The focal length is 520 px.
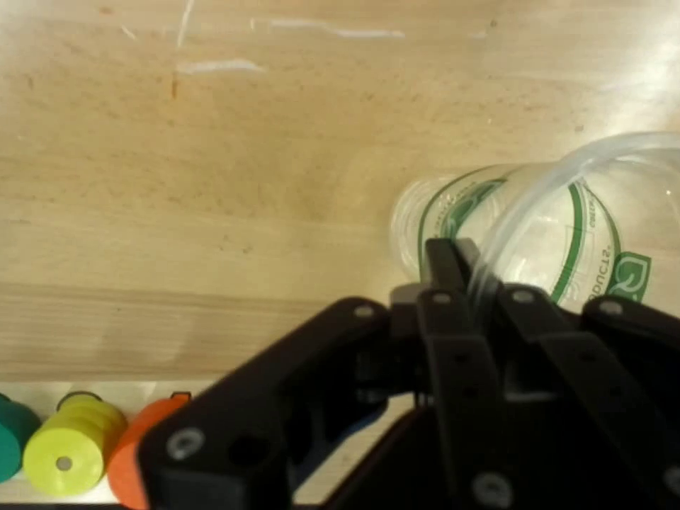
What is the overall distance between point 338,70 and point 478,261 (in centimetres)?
16.4

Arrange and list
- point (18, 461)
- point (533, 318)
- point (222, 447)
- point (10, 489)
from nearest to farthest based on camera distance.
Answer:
point (222, 447), point (533, 318), point (18, 461), point (10, 489)

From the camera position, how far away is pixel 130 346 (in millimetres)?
286

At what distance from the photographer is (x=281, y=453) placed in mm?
80

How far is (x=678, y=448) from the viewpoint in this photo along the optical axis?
70 mm

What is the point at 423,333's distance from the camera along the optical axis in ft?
0.351

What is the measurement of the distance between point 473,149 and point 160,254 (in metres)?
0.176

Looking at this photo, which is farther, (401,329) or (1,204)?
(1,204)

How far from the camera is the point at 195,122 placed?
26.9 centimetres

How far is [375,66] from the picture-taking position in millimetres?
269

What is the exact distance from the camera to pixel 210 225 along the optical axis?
27.8 centimetres

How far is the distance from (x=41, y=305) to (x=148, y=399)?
0.074 m

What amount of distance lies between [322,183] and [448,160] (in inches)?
2.73

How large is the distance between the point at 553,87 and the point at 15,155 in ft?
0.914

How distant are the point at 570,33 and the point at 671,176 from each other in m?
0.141

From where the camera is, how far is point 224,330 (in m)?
0.288

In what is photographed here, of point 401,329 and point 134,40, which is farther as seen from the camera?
point 134,40

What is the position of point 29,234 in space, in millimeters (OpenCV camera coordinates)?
(-157, -10, 274)

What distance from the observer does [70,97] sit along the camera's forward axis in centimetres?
26.4

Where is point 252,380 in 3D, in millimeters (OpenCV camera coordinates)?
(-16, 23, 96)

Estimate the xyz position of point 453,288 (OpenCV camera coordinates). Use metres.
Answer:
(0.029, 0.009, 0.130)

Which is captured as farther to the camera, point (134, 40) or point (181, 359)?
point (181, 359)

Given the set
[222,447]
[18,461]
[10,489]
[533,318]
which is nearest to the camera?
[222,447]
